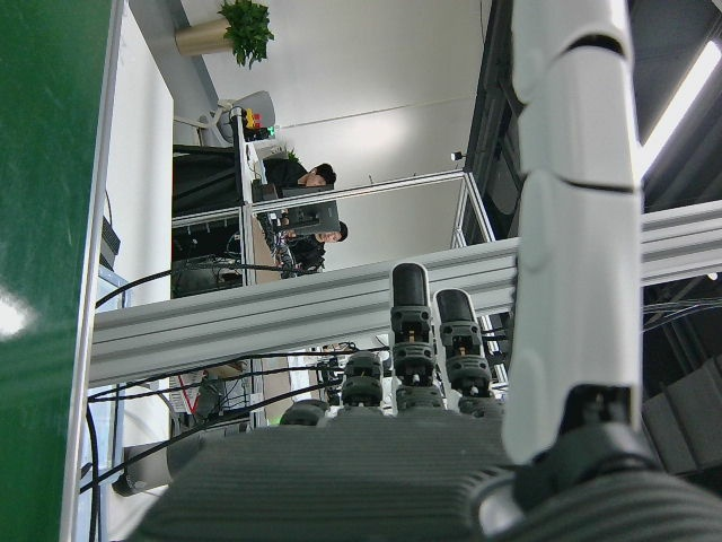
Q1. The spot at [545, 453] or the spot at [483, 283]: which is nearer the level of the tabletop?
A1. the spot at [545, 453]

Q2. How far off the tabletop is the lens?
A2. 15.3 centimeters

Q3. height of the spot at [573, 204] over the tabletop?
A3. 18.7 centimeters

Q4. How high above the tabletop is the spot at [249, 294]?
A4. 7.5 centimeters

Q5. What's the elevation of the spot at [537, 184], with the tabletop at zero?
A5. 18.5 centimeters

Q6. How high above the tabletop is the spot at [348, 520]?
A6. 14.9 centimeters

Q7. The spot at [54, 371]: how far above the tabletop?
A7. 0.0 centimeters

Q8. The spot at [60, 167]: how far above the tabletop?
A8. 0.0 centimeters

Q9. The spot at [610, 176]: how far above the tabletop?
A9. 19.3 centimeters

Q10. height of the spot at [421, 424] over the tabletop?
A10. 16.5 centimeters

